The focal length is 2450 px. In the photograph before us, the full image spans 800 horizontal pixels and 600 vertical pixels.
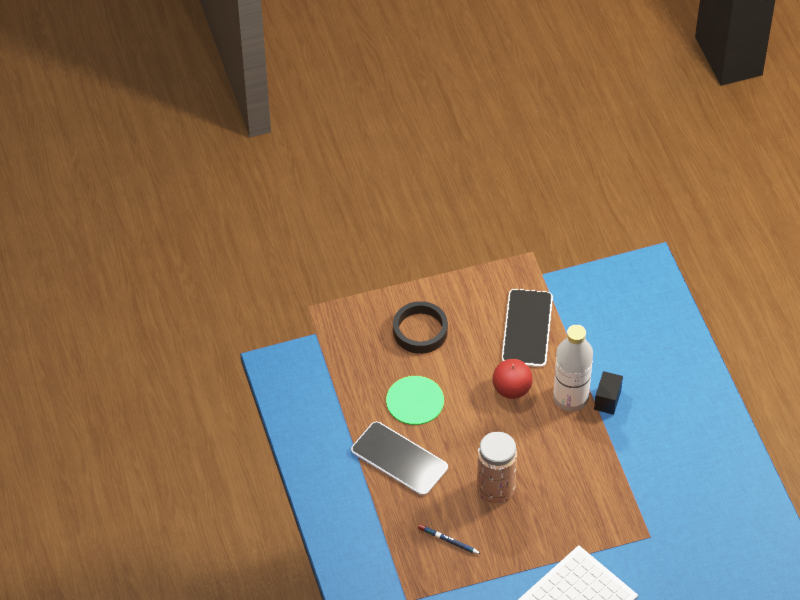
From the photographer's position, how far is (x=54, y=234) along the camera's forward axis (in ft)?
17.838

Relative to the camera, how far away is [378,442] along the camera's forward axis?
13.468 ft

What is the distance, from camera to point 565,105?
564.8 cm

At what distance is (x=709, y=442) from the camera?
4.112 meters

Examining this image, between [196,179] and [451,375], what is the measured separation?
1.495 metres

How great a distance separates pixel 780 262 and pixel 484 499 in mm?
1563

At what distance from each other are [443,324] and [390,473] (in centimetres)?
30.6

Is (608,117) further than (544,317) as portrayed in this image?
Yes

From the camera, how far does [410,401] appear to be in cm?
415.8

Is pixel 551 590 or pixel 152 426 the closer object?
pixel 551 590

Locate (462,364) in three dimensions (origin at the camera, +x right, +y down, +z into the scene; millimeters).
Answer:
(107, 111, 4207)

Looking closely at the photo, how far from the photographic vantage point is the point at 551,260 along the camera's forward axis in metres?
5.385

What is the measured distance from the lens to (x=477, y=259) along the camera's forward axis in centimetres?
538.8

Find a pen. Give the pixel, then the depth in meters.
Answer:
[448,539], 3.993 meters

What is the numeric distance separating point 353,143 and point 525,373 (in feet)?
5.145

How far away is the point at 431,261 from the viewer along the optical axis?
538.5 cm

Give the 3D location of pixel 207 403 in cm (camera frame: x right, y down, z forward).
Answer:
(-40.5, 21.8, 516.9)

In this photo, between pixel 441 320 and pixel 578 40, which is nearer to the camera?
pixel 441 320

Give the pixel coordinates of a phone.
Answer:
(527, 327)
